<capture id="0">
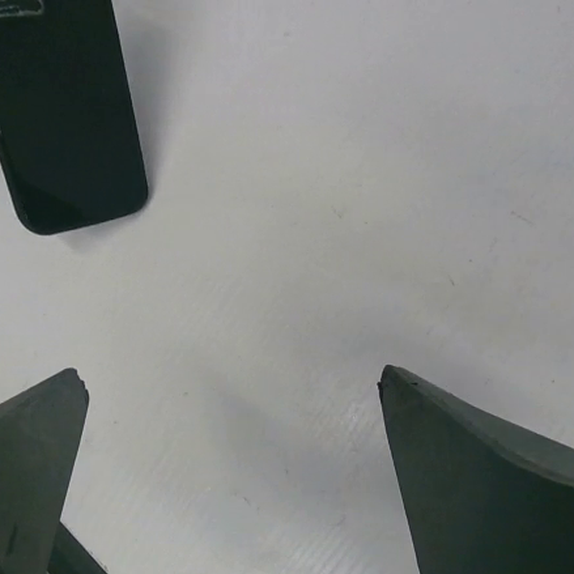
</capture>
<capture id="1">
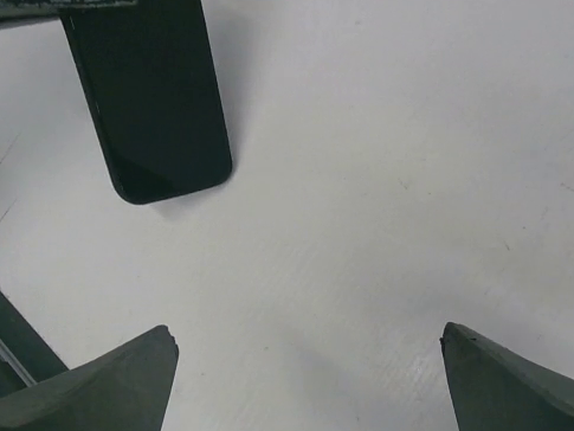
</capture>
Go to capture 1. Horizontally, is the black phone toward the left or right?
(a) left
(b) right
a
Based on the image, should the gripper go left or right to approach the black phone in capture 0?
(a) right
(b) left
b
